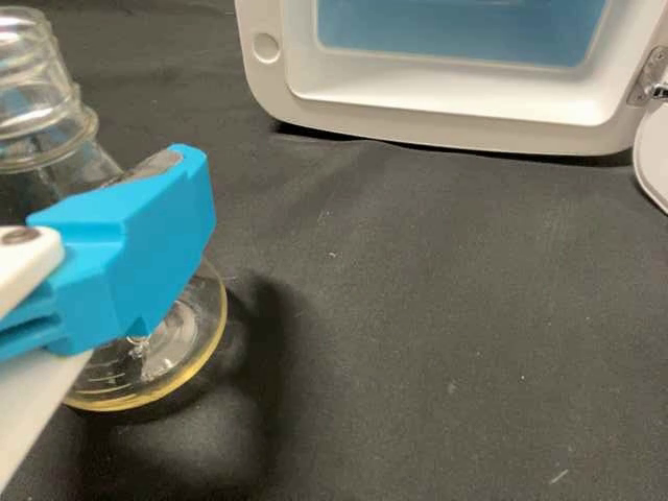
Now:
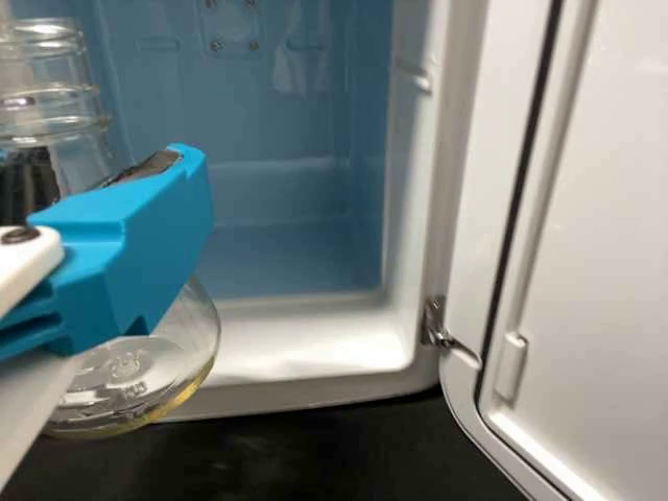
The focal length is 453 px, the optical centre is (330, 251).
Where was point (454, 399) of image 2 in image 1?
[646, 154]
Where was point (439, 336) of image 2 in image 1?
[658, 87]
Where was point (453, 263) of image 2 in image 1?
out of view
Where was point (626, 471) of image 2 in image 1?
out of view
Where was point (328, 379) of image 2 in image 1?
[521, 124]
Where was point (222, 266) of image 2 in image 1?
[419, 31]
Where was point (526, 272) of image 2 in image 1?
out of view
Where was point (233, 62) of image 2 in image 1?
out of view
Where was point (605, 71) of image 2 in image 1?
out of view
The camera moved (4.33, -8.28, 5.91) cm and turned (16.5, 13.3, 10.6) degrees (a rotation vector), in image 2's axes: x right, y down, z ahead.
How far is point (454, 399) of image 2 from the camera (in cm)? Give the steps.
In image 1: (646, 154)
Lens distortion: small
Corrected for the turn = (646, 154) rotated by (-16.5, -13.3, -10.6) degrees = (494, 250)
Parallax in y = 250 − 399 = -149 px
Pixels from centre = 250 − 251 = -1 px
Depth = (focal length × move down − pixels from centre × move ahead) ÷ parallax = (453 × (-8.28) − (-1) × 5.91) ÷ (-149) = (-3750.84 − (-5.91)) ÷ (-149) = -3744.93 ÷ (-149) = 25.1 cm
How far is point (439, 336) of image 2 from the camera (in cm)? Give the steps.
In image 1: (658, 87)
Lens distortion: small
Corrected for the turn = (658, 87) rotated by (-16.5, -13.3, -10.6) degrees = (486, 196)
Parallax in y = 196 − 336 = -140 px
Pixels from centre = 196 − 251 = -55 px
Depth = (focal length × move down − pixels from centre × move ahead) ÷ parallax = (453 × (-8.28) − (-55) × 5.91) ÷ (-140) = (-3750.84 − (-325.05)) ÷ (-140) = -3425.79 ÷ (-140) = 24.5 cm
